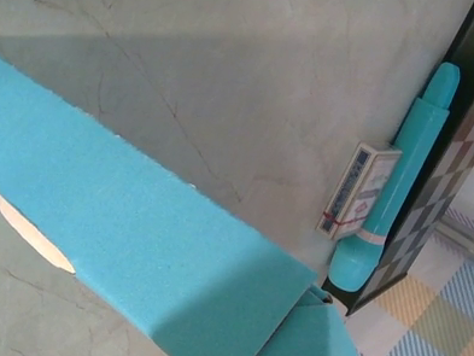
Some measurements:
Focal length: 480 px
**Suppose the image is cut down the middle and the two halves trade places. Would the slim teal tube then sit in the left-hand half?**
Yes.

**From the viewpoint of someone looking out from the camera, is the slim teal tube on their right or left?**
Right.

